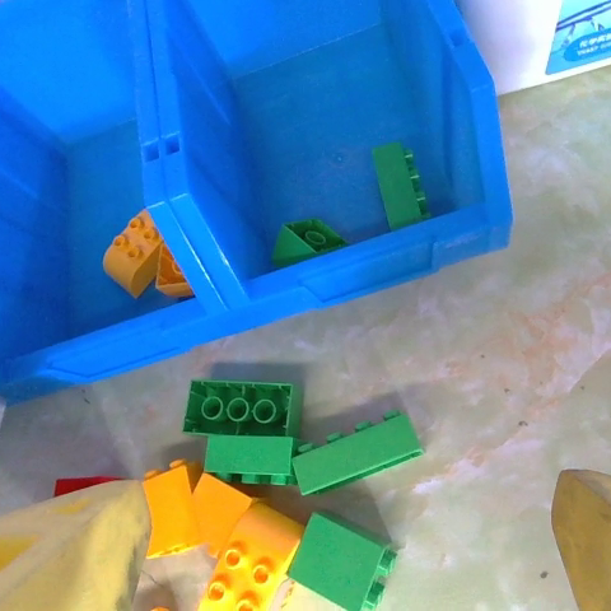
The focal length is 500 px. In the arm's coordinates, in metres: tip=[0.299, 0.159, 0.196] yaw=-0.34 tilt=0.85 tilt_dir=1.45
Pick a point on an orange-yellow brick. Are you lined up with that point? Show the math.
Orange-yellow brick: at (259, 550)
Spot straight below the gripper: (437, 506)
Error right in the image ≈ -0.083 m
Error up in the image ≈ -0.019 m
Image right, in the arm's axes = (cos(yaw), sin(yaw)) = (cos(-0.34), sin(-0.34)) = (0.943, -0.333)
Image up, in the arm's axes = (-sin(yaw), cos(yaw)) = (0.333, 0.943)
Move = error right * image right + error up * image up = -0.083 * (0.943, -0.333) + (-0.019) * (0.333, 0.943) = (-0.085, 0.010) m
Goal = tip + move = (0.299, 0.159) + (-0.085, 0.010) = (0.214, 0.169) m
Distance to move = sqrt((-0.085)^2 + 0.010^2) = 0.086 m
Lined up (within 0.02 m)? 0.086 >= 0.02, so no
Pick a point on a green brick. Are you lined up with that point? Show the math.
Green brick: at (341, 560)
Spot straight below the gripper: (437, 506)
Error right in the image ≈ -0.044 m
Error up in the image ≈ -0.023 m
Image right, in the arm's axes = (cos(yaw), sin(yaw)) = (cos(-0.34), sin(-0.34)) = (0.943, -0.333)
Image up, in the arm's axes = (-sin(yaw), cos(yaw)) = (0.333, 0.943)
Move = error right * image right + error up * image up = -0.044 * (0.943, -0.333) + (-0.023) * (0.333, 0.943) = (-0.049, -0.007) m
Goal = tip + move = (0.299, 0.159) + (-0.049, -0.007) = (0.250, 0.152) m
Distance to move = sqrt((-0.049)^2 + (-0.007)^2) = 0.049 m
Lined up (within 0.02 m)? 0.049 >= 0.02, so no
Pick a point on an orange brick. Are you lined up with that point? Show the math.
Orange brick: at (131, 255)
Spot straight below the gripper: (437, 506)
Error right in the image ≈ -0.187 m
Error up in the image ≈ 0.159 m
Image right, in the arm's axes = (cos(yaw), sin(yaw)) = (cos(-0.34), sin(-0.34)) = (0.943, -0.333)
Image up, in the arm's axes = (-sin(yaw), cos(yaw)) = (0.333, 0.943)
Move = error right * image right + error up * image up = -0.187 * (0.943, -0.333) + 0.159 * (0.333, 0.943) = (-0.123, 0.212) m
Goal = tip + move = (0.299, 0.159) + (-0.123, 0.212) = (0.176, 0.371) m
Distance to move = sqrt((-0.123)^2 + 0.212^2) = 0.245 m
Lined up (within 0.02 m)? 0.245 >= 0.02, so no
